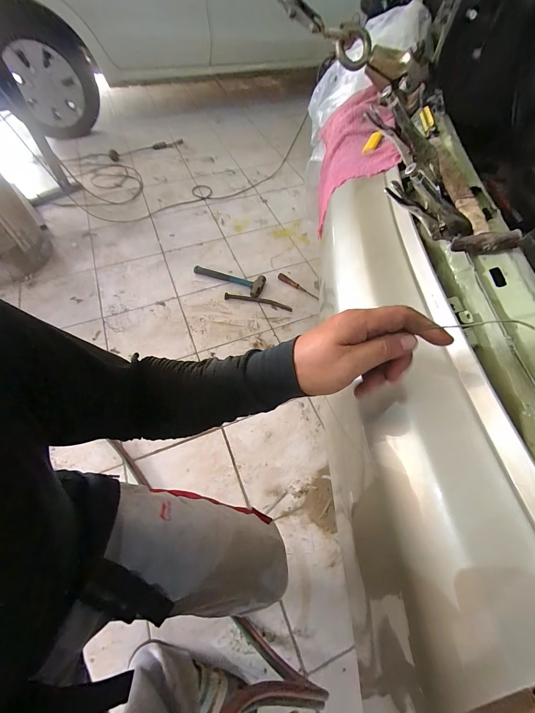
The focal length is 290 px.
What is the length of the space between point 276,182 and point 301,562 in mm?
1939

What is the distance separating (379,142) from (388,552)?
0.802 m

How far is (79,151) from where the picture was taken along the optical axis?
6.971ft

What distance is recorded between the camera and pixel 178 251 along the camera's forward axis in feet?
4.731

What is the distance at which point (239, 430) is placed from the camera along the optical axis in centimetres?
95.1

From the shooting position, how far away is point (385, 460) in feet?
0.954

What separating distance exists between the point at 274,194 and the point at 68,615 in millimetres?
1991

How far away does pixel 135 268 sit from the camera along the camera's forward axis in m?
1.408

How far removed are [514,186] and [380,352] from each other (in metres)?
0.852

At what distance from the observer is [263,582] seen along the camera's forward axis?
0.478m

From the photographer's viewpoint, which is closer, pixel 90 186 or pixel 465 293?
pixel 465 293

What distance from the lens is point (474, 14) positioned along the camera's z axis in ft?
2.220

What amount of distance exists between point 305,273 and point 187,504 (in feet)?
3.587

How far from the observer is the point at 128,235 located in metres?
1.520

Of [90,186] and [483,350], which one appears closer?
[483,350]

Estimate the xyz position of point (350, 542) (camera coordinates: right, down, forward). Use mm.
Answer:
(213, 477, 746)

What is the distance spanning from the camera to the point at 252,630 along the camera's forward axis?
691 mm

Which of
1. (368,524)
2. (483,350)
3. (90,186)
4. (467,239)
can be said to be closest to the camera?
(483,350)

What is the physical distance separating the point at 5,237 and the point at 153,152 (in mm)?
1351

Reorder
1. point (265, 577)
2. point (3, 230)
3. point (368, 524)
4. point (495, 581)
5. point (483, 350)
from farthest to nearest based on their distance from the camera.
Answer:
1. point (3, 230)
2. point (368, 524)
3. point (265, 577)
4. point (483, 350)
5. point (495, 581)

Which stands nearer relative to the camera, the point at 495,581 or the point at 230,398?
the point at 495,581

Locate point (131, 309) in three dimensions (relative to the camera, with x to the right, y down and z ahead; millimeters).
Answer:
(-578, -202, 1239)

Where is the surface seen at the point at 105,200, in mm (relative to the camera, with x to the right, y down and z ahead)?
(-898, -866, 1620)
